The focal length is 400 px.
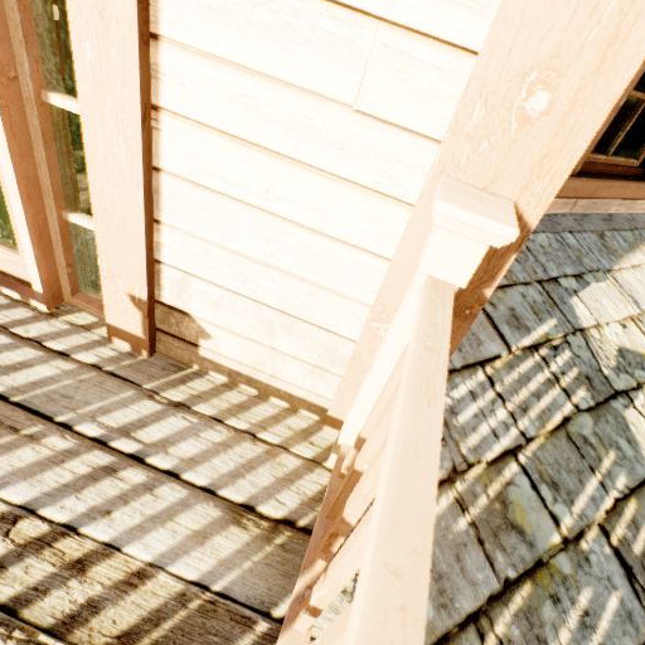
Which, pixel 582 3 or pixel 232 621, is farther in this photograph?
pixel 232 621

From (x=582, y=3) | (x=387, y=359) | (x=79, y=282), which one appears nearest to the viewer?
(x=582, y=3)

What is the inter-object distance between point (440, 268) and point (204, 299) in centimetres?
85

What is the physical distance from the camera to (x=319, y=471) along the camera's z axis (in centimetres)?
144

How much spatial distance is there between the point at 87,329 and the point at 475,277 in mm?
1480

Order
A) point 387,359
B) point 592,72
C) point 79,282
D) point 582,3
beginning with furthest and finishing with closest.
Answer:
point 79,282, point 387,359, point 592,72, point 582,3

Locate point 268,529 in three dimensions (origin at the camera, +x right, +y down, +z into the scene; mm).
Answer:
(-160, 630, 1272)

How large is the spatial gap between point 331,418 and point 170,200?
919mm

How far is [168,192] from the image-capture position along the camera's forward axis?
118cm

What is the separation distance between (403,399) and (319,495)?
3.00ft

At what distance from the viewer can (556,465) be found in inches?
56.5

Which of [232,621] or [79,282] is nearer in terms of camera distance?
[232,621]

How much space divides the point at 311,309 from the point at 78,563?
913mm

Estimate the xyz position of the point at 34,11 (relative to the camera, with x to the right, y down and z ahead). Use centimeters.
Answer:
(-78, -84, 109)

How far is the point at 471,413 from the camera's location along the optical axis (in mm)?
1419

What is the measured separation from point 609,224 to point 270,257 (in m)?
2.75

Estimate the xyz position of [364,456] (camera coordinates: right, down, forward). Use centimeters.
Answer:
(10, 31, 94)

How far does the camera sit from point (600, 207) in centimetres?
277

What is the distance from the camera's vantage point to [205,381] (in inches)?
63.3

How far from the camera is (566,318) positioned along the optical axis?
1.94 m

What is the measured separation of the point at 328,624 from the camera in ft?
3.72

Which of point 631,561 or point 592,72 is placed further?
point 631,561

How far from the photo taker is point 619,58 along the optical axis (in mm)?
670
